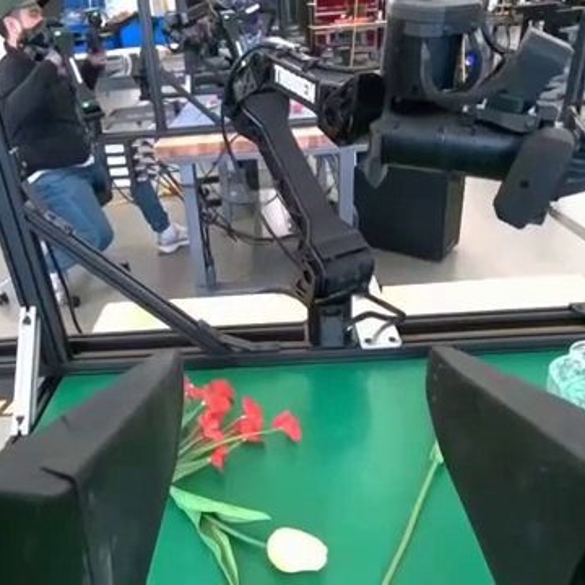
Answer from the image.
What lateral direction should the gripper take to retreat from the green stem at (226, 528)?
Right.

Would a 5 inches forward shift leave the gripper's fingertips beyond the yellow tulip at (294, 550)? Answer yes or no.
No.

